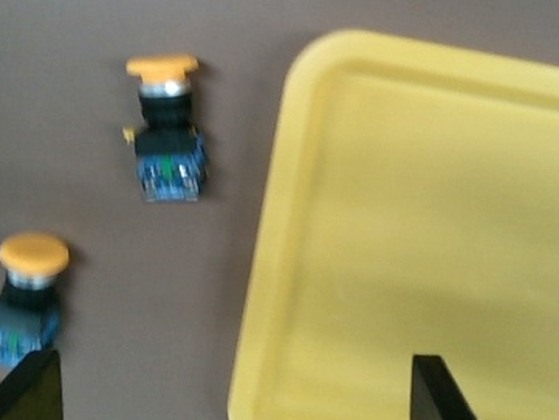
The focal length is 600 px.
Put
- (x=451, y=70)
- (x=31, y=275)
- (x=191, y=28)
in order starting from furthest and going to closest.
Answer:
(x=31, y=275), (x=191, y=28), (x=451, y=70)

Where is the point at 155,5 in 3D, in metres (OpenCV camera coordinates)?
(-0.071, -0.117, 0.333)

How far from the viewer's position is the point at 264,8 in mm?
329

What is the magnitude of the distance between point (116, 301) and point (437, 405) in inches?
11.75

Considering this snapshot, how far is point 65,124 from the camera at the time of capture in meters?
0.359

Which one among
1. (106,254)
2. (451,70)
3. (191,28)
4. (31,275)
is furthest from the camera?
(106,254)

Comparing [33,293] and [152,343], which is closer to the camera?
[33,293]

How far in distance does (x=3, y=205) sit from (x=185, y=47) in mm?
155

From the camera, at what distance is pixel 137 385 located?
408mm

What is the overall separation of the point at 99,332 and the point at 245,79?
0.627ft

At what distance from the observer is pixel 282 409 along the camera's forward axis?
399 millimetres

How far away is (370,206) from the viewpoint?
357mm

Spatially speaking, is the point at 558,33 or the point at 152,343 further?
the point at 152,343

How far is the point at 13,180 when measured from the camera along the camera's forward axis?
373mm

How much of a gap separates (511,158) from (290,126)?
131 mm

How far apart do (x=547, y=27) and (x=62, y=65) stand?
27.8cm

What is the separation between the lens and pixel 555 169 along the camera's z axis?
0.342 m

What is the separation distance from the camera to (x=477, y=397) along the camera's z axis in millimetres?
389

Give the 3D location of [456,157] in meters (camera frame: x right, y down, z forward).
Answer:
(0.102, -0.031, 0.344)

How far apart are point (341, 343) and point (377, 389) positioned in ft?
0.130

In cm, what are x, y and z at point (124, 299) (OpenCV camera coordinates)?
(-9.9, 5.7, 39.1)

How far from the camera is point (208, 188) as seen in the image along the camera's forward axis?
1.192 feet

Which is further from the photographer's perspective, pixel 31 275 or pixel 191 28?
pixel 31 275
